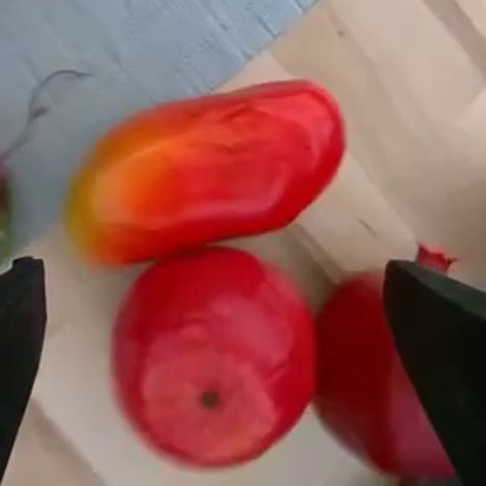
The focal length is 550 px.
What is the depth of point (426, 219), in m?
0.27
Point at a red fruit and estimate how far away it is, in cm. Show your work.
Pixel: (216, 323)
Opposite edges: (113, 357), (313, 357)
Apparent size = 313 - 113 = 200 px
True size: about 7.4 cm
Depth = focal length * true size / apparent size = 550 * 7.4 / 200 = 20.4 cm
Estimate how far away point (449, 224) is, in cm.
26.9
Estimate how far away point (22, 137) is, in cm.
24.4
